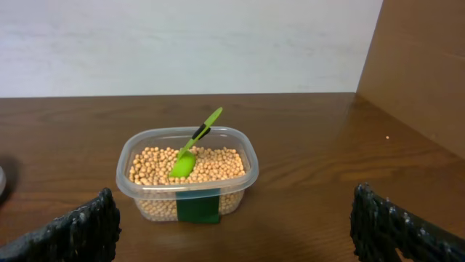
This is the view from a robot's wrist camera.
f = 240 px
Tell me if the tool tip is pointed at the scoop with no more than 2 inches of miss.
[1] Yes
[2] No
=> [2]
